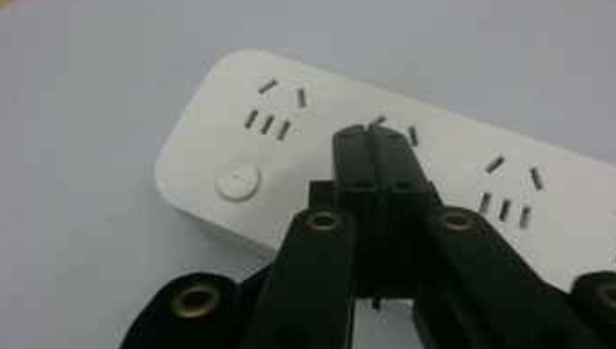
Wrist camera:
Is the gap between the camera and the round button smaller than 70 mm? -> no
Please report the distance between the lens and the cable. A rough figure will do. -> I don't see a cable.
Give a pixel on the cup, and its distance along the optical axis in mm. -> No cup in view, so I can't say.
